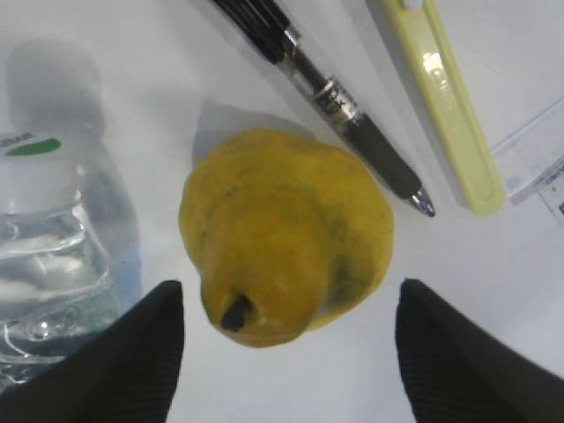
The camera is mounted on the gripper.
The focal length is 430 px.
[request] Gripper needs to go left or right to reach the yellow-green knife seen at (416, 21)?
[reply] right
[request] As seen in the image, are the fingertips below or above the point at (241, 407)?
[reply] above
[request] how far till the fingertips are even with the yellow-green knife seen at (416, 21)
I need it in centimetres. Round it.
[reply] 6 cm
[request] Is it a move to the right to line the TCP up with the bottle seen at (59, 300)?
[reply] no
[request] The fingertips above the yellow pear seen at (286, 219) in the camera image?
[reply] no
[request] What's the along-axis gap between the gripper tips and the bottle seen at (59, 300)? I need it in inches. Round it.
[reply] 1 in
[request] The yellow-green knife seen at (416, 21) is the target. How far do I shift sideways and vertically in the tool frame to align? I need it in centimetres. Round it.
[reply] 4 cm to the right, then 8 cm up
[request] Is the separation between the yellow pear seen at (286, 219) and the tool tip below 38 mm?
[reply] yes
